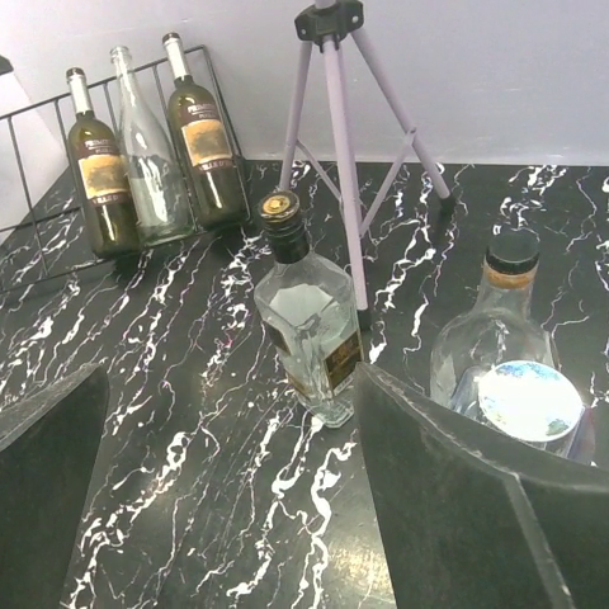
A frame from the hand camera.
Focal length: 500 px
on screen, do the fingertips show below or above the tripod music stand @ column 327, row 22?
below
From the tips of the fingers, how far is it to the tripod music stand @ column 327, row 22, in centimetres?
41.0
